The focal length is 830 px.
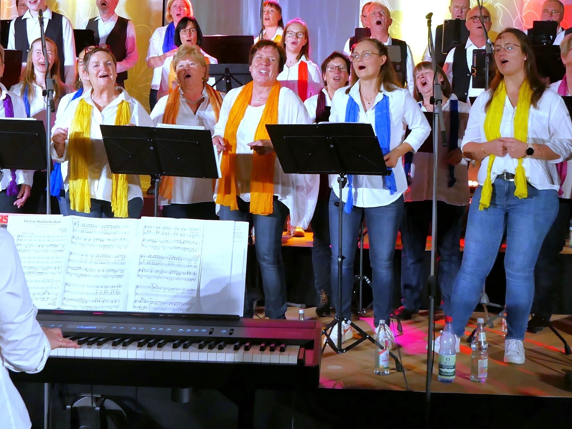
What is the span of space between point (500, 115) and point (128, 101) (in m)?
2.09

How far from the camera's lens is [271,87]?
4713 mm

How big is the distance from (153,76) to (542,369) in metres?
4.37

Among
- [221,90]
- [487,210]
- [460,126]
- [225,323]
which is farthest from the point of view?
[221,90]

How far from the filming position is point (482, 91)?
510cm

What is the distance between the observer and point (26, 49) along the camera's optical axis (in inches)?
266

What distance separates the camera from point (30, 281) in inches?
114

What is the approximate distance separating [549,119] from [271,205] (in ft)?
5.02

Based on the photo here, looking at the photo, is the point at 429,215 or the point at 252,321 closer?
the point at 252,321

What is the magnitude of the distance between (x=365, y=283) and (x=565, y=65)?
6.09 ft

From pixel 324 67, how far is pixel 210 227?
2879 mm

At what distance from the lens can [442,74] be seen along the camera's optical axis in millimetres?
5089

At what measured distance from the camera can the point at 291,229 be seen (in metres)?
5.05

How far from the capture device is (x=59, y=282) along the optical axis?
2.94 meters

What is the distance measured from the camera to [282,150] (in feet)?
12.9

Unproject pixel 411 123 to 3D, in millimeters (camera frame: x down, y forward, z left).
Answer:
(-472, 4315, -653)

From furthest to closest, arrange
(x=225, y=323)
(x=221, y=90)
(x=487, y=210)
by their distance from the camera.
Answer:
(x=221, y=90)
(x=487, y=210)
(x=225, y=323)

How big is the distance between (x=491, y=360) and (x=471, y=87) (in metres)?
2.47

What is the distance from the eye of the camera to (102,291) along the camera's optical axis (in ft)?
9.60

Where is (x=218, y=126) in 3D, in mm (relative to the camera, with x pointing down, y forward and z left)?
(-512, 4822, 395)

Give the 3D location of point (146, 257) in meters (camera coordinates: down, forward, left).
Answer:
(0.15, 2.94, 0.49)

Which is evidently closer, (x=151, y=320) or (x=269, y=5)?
(x=151, y=320)

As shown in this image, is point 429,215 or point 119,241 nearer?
point 119,241
